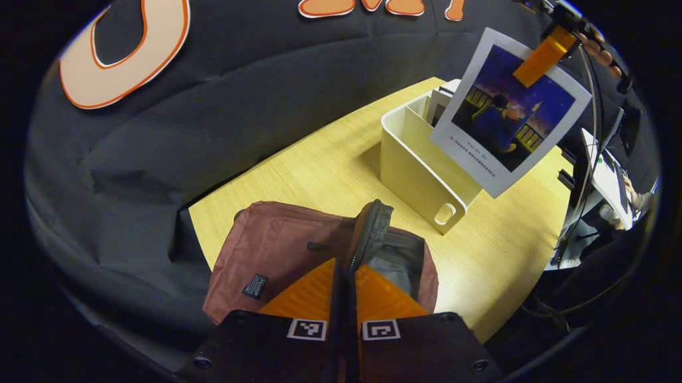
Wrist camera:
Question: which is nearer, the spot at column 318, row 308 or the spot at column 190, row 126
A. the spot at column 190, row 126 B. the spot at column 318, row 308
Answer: B. the spot at column 318, row 308

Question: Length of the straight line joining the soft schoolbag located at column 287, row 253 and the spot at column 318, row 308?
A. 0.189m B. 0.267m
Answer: B. 0.267m

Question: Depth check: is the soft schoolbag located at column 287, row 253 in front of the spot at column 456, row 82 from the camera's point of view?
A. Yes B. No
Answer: A. Yes

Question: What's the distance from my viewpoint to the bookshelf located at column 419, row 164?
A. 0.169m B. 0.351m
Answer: B. 0.351m

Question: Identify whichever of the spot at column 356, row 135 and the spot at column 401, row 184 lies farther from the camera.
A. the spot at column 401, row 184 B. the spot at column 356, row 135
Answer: B. the spot at column 356, row 135

